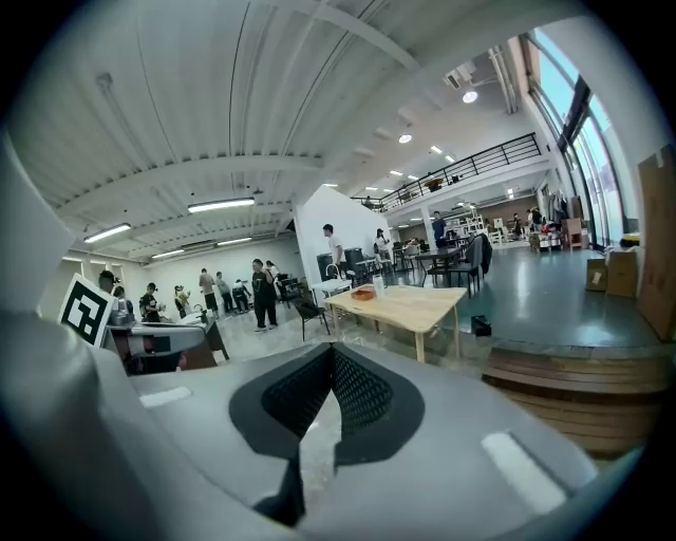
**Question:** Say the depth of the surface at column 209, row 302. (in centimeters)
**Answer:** 445.1 cm

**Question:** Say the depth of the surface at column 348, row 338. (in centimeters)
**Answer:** 226.8 cm

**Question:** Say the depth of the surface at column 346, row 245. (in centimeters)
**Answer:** 474.0 cm

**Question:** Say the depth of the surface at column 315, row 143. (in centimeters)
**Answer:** 192.5 cm

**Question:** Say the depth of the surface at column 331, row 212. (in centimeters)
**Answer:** 456.1 cm

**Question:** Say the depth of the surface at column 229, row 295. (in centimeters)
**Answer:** 542.1 cm

